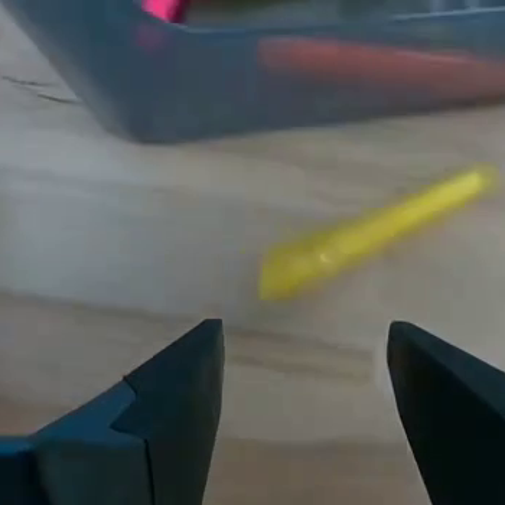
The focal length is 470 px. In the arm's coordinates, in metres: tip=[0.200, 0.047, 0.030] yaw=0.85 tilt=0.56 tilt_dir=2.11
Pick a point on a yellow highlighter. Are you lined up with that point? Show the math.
Yellow highlighter: at (308, 260)
Where the gripper would land: (282, 347)
Error right in the image ≈ 0.008 m
Error up in the image ≈ 0.027 m
Image right, in the arm's axes = (cos(yaw), sin(yaw)) = (cos(0.85), sin(0.85)) = (0.660, 0.751)
Image up, in the arm's axes = (-sin(yaw), cos(yaw)) = (-0.751, 0.660)
Move = error right * image right + error up * image up = 0.008 * (0.660, 0.751) + 0.027 * (-0.751, 0.660) = (-0.015, 0.024) m
Goal = tip + move = (0.200, 0.047) + (-0.015, 0.024) = (0.185, 0.071) m
Distance to move = sqrt((-0.015)^2 + 0.024^2) = 0.028 m
Lined up (within 0.02 m)? 0.028 >= 0.02, so no
